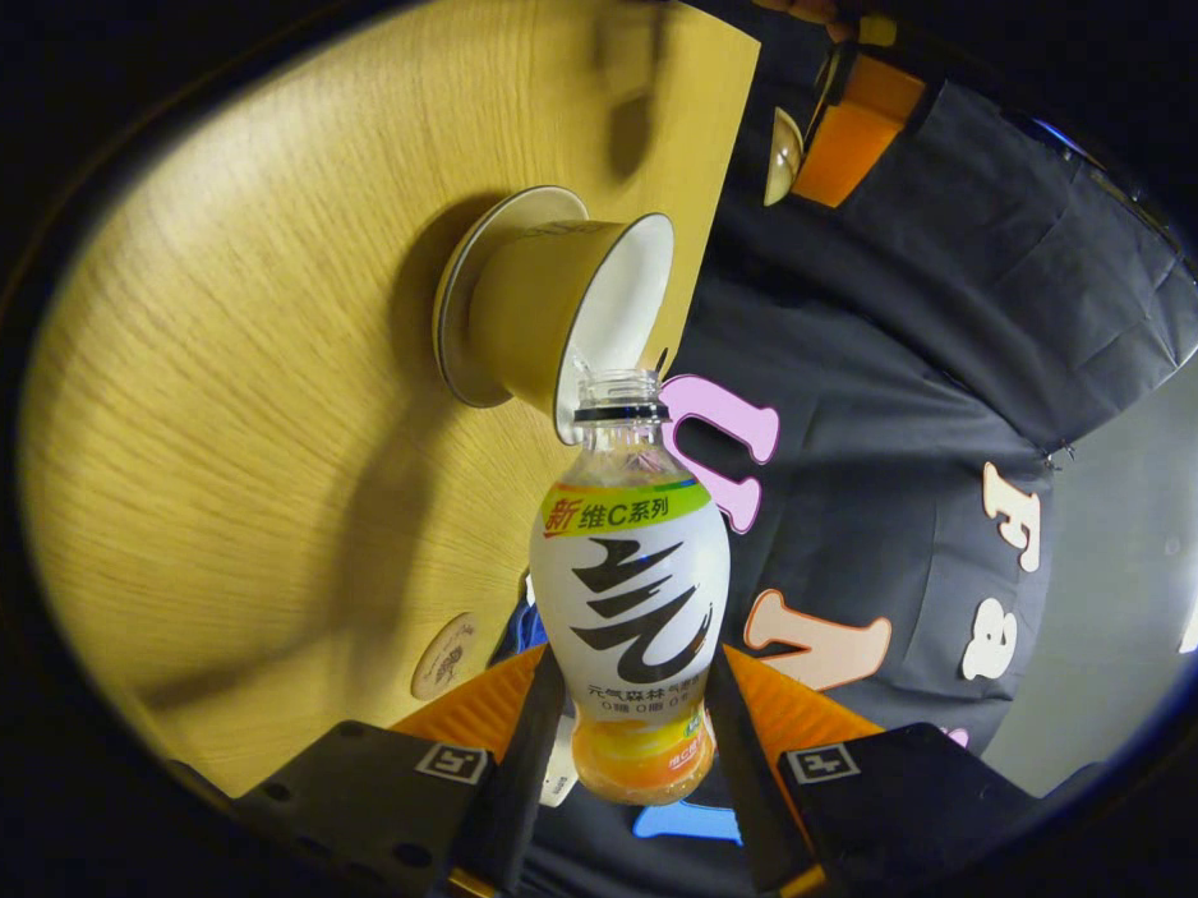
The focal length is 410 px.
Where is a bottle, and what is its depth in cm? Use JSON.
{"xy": [629, 540], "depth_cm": 9.1}
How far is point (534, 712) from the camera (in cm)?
8.9
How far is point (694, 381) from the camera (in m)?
0.988
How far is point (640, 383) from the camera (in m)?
0.106
